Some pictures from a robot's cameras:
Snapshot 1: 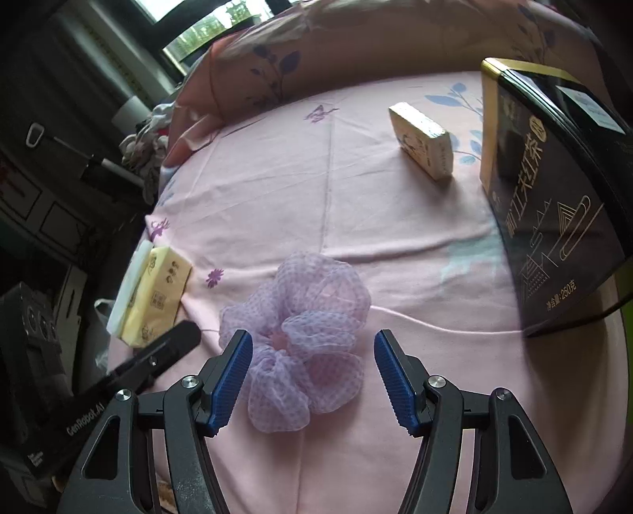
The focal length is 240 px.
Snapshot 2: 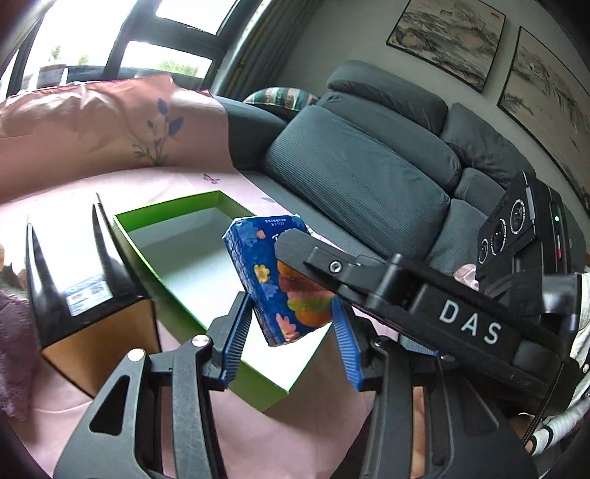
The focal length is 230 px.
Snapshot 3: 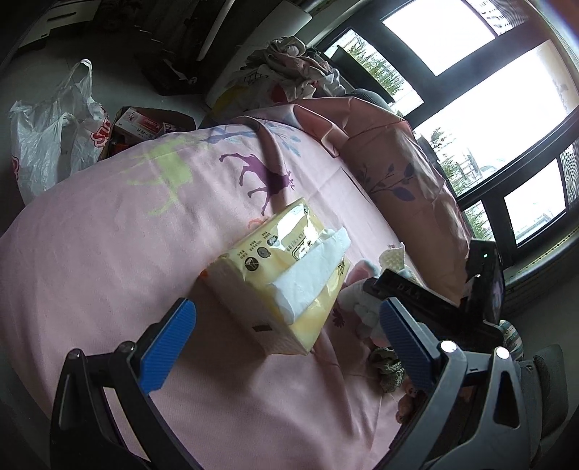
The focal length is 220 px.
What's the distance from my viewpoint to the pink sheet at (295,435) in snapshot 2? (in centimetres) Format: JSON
{"value_cm": 16.8}

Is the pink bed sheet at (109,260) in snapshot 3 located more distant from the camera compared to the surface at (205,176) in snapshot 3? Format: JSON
{"value": false}

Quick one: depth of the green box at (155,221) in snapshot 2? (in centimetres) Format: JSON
{"value_cm": 27.5}

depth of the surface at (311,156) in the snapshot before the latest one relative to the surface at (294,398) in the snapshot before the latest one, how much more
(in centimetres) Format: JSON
{"value_cm": 53.3}

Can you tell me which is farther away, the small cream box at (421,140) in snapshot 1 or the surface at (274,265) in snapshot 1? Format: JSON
{"value": "surface at (274,265) in snapshot 1"}

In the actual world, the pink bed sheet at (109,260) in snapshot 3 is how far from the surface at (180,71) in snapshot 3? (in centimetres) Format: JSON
{"value_cm": 118.1}

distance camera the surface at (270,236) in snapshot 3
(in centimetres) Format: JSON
{"value_cm": 15.9}

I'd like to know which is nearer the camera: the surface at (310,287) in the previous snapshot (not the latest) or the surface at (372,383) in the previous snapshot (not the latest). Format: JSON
{"value": "surface at (372,383) in the previous snapshot (not the latest)"}

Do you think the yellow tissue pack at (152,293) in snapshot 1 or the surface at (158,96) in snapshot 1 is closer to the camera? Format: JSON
{"value": "yellow tissue pack at (152,293) in snapshot 1"}

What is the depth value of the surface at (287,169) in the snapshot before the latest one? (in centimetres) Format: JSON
{"value_cm": 75.9}

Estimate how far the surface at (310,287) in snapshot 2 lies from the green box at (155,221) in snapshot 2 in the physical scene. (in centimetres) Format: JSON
{"value_cm": 26.6}

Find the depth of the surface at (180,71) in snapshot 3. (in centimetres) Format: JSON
{"value_cm": 79.5}

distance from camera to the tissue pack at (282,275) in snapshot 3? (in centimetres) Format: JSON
{"value_cm": 13.7}

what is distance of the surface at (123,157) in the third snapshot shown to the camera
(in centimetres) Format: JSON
{"value_cm": 15.9}

